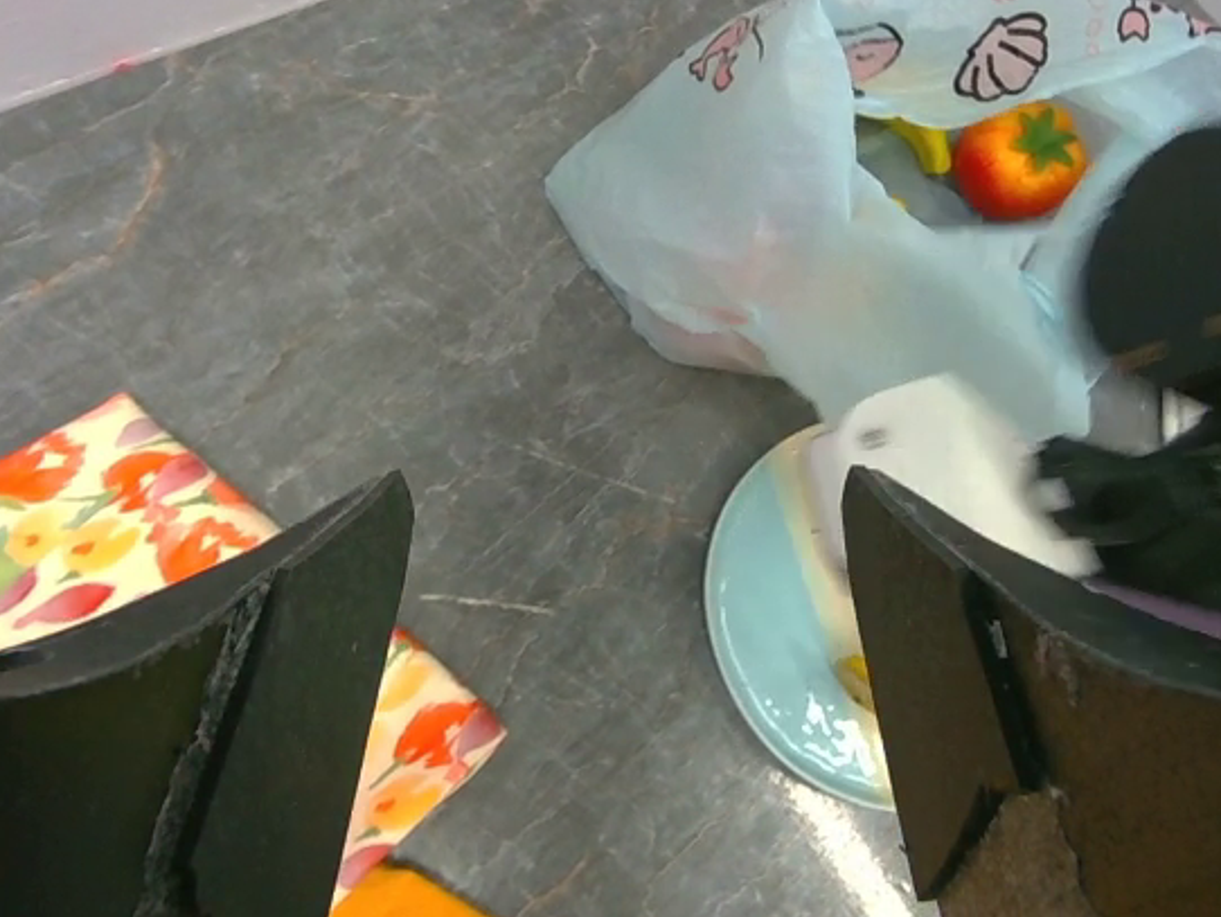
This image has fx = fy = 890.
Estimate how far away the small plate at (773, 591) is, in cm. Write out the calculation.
Real span ≈ 16.4 cm
Edges: (752, 467), (814, 786)
Span in pixels = √((814 − 752)² + (786 − 467)²) = 325 px
Depth = focal length × real span / span in pixels = 890 × 16.4 / 325 = 44.9 cm
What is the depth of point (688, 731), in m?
0.45
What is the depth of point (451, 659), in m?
0.44
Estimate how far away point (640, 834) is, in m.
0.43
